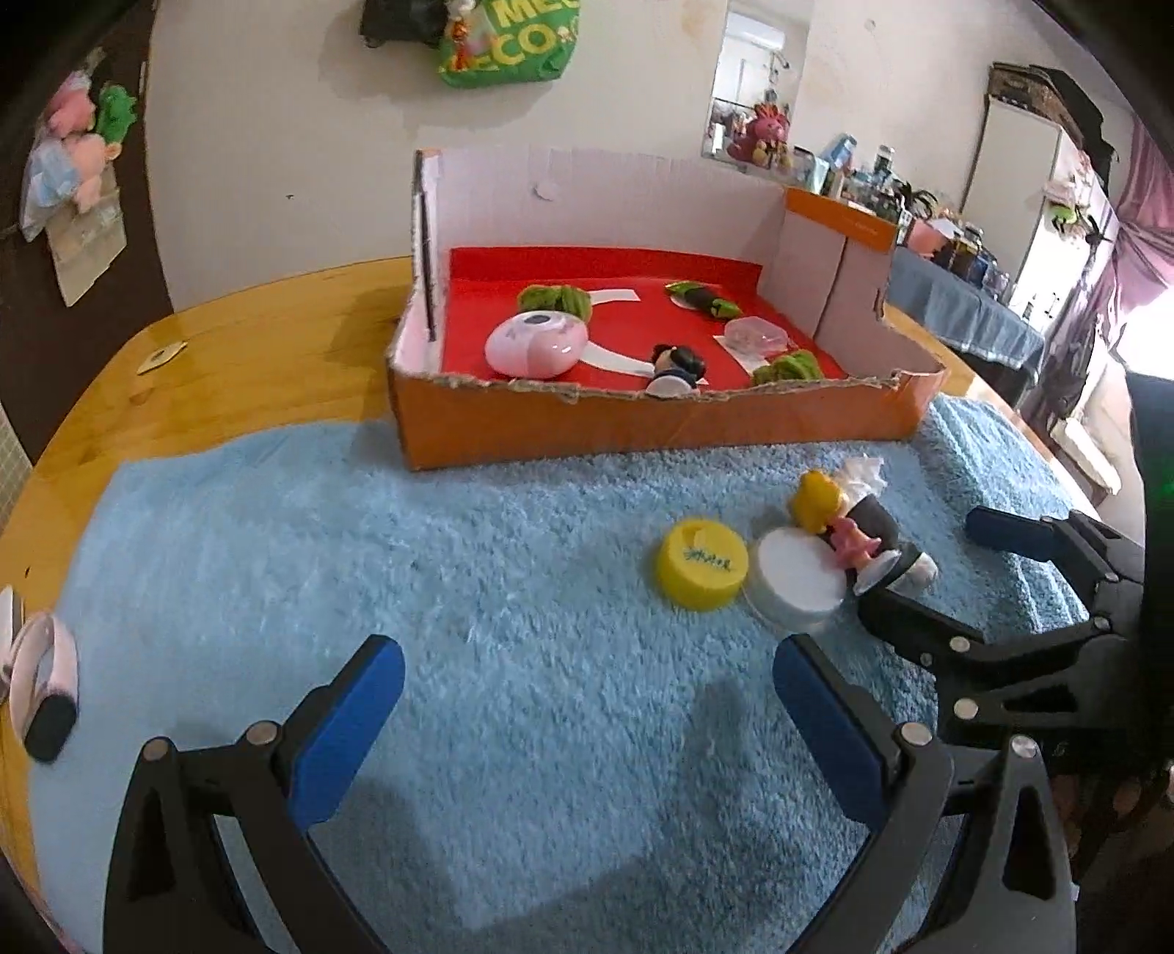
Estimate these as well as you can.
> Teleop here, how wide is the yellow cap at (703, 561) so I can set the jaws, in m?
Roughly 0.029 m.
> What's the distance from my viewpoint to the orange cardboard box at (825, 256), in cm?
Estimated at 26.6 cm.
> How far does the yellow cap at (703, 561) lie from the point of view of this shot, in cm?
14.3 cm from the camera.
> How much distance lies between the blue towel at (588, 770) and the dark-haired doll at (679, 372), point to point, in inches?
Best guess: 6.3 in.
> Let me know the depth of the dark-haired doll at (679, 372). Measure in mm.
About 189 mm.
